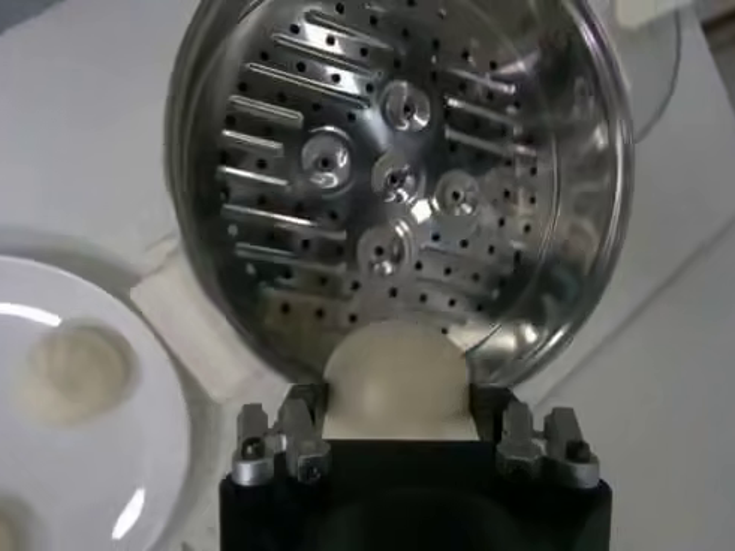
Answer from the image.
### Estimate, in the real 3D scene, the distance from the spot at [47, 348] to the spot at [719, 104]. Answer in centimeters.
82.9 cm

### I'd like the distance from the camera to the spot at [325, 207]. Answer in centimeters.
33.9 cm

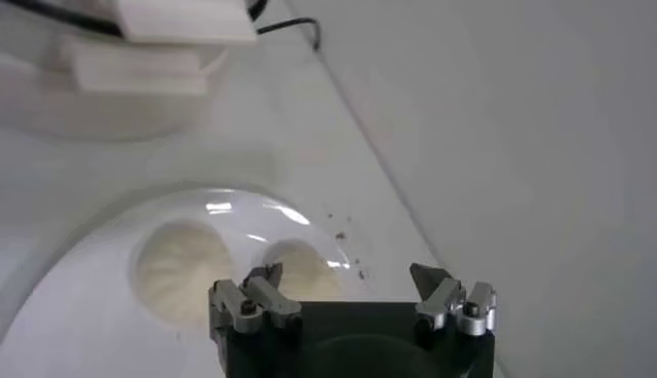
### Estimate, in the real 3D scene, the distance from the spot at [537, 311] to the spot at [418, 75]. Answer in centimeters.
36.6 cm

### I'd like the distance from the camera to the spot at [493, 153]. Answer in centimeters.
44.0 cm

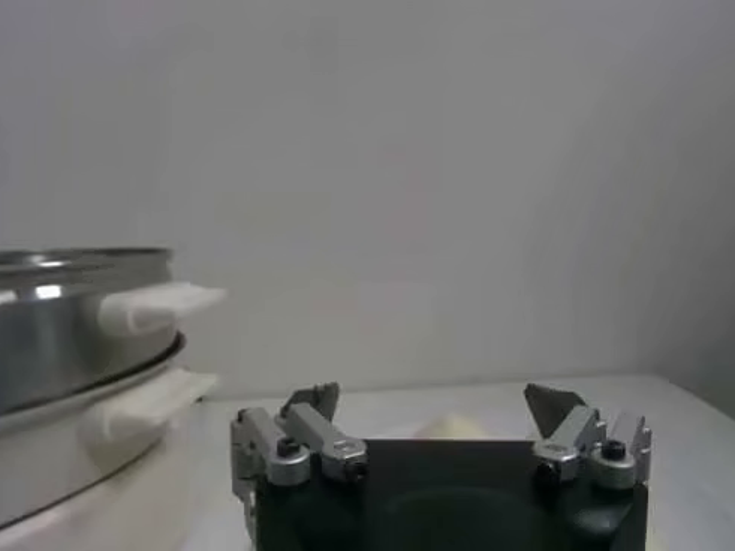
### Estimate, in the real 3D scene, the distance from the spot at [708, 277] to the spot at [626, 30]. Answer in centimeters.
34.8 cm

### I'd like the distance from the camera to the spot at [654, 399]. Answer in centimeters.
60.2 cm

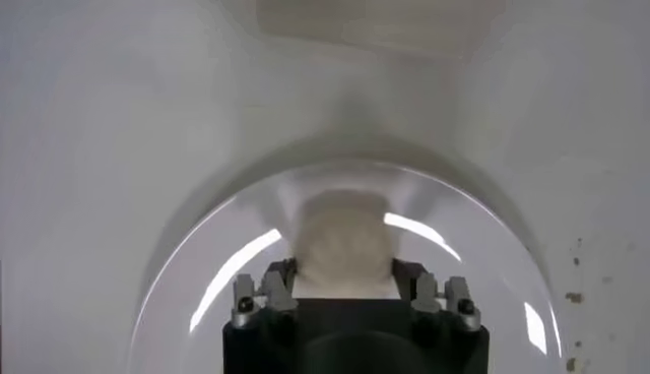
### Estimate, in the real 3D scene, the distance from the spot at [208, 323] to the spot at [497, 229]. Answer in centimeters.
22.5 cm

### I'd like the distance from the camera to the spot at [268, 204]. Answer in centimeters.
22.8 cm

